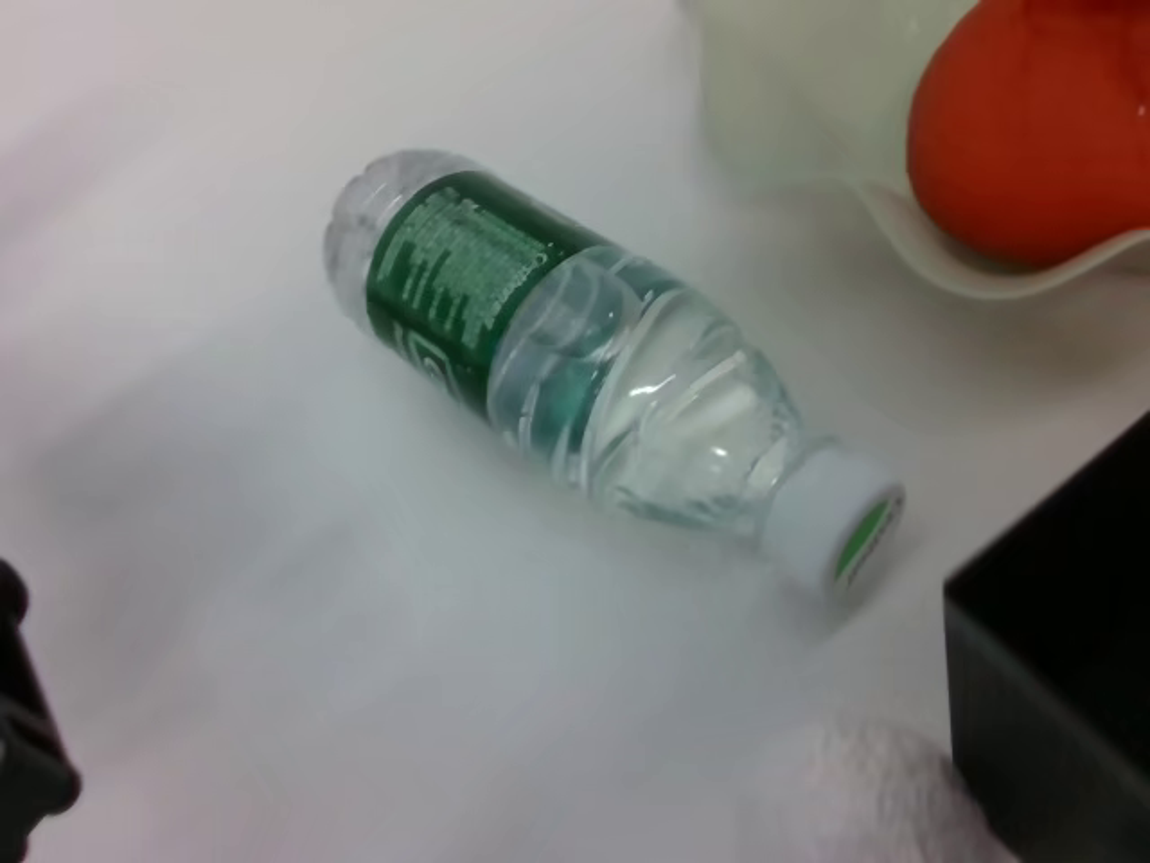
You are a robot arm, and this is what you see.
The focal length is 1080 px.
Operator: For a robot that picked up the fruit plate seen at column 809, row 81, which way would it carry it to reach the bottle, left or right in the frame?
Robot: Left
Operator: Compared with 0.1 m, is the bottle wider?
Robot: No
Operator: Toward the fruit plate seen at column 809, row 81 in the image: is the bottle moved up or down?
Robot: Up
